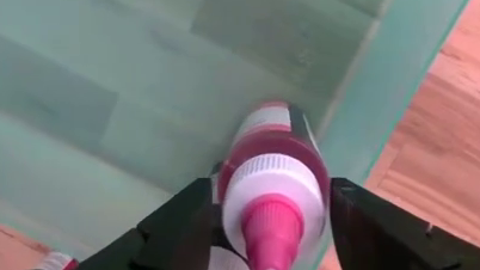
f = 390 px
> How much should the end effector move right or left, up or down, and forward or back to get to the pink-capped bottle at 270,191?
Left 0.1 in; up 0.1 in; back 0.2 in.
